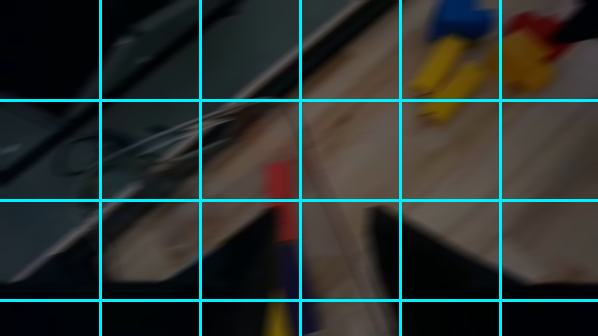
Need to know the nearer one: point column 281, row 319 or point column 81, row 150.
point column 281, row 319

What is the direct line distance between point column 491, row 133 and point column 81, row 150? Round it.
roughly 157 cm

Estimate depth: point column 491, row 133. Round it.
roughly 30 cm

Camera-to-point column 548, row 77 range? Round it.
roughly 29 cm

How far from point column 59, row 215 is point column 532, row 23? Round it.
roughly 162 cm

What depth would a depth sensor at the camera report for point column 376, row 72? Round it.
roughly 34 cm

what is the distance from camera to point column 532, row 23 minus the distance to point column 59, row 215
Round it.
roughly -97 cm

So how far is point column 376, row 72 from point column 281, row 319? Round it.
roughly 27 cm

